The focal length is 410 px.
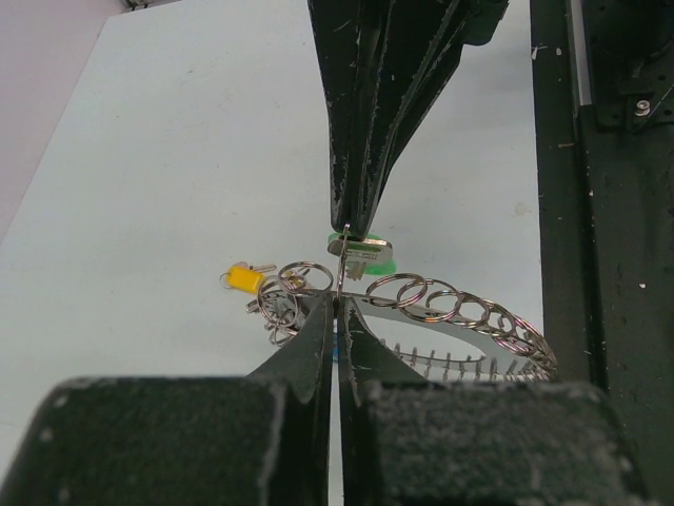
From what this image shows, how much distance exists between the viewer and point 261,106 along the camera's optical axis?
1.772 ft

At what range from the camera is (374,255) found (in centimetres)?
15.8

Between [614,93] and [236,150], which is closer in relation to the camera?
[614,93]

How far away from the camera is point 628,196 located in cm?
35.7

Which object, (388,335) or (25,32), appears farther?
(25,32)

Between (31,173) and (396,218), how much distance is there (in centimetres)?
56.7

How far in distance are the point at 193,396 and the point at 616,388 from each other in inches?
14.18

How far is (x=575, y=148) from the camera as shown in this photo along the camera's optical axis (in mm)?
402

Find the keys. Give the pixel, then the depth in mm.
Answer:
(244, 278), 433 mm

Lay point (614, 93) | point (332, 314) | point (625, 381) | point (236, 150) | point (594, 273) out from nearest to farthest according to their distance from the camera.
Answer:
point (332, 314)
point (625, 381)
point (594, 273)
point (614, 93)
point (236, 150)

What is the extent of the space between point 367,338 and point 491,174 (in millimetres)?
355

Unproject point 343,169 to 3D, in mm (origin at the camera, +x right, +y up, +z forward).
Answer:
(1, 28, 134)

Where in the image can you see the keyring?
(463, 314)

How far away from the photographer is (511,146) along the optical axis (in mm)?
417

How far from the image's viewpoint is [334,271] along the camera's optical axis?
1.367 ft

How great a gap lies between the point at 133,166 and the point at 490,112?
1.535 ft

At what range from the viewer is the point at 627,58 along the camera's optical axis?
39.3cm

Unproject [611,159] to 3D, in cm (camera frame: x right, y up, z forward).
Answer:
(24.9, 8.9, 37.5)

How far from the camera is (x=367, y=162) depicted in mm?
131
